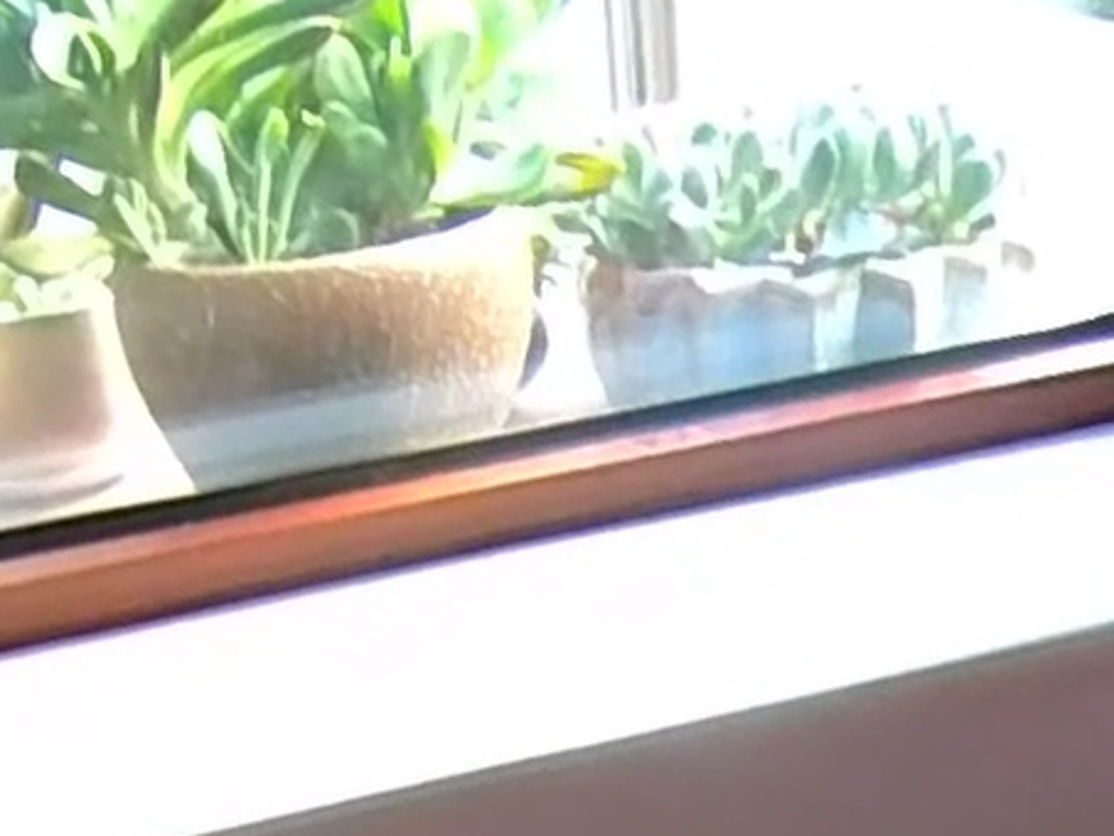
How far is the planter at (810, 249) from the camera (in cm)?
82.5
